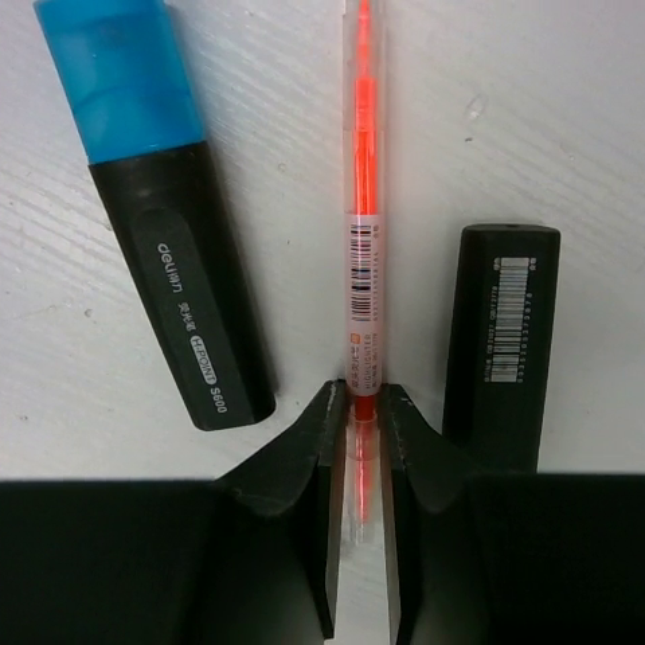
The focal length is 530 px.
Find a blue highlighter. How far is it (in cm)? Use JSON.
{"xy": [114, 50], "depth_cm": 10.5}
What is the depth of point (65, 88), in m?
0.110
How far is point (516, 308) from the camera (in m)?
0.126
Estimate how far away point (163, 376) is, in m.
0.147
